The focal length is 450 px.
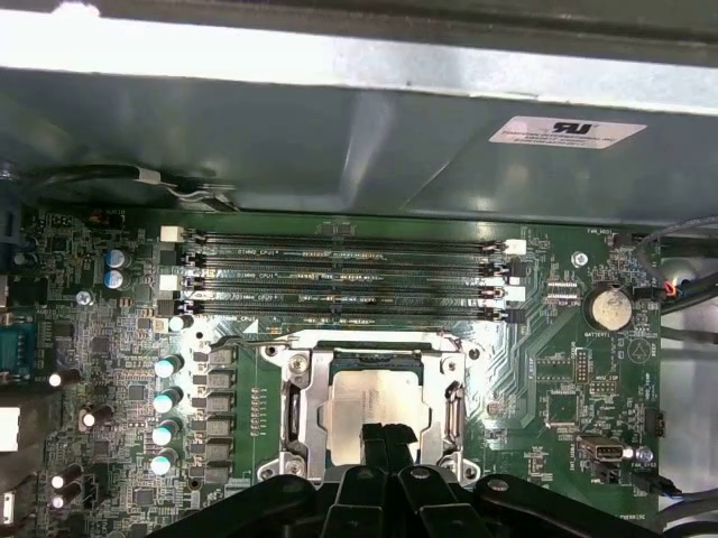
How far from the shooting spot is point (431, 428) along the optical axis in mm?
199

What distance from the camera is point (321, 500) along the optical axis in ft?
0.344

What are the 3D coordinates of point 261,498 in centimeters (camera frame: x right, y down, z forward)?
(-2.1, 5.0, 9.9)

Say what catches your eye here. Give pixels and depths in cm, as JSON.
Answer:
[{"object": "cpu", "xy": [365, 401], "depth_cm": 19.6}]

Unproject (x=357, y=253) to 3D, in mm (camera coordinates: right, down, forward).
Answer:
(0, -9, 205)

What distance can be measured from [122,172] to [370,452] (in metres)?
0.121

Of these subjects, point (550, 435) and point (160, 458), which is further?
point (550, 435)

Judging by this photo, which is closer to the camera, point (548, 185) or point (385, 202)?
point (548, 185)

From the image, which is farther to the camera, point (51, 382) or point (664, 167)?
point (51, 382)

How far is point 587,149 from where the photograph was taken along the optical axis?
11.2 centimetres

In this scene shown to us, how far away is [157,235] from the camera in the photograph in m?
0.199

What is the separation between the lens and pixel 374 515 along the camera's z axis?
0.294 ft

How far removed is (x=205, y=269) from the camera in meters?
0.197

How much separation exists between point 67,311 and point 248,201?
93 millimetres

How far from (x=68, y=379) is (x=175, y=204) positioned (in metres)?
0.087

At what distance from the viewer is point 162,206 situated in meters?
0.197

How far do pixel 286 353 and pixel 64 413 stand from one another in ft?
0.328

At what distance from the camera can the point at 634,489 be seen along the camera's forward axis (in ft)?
0.706
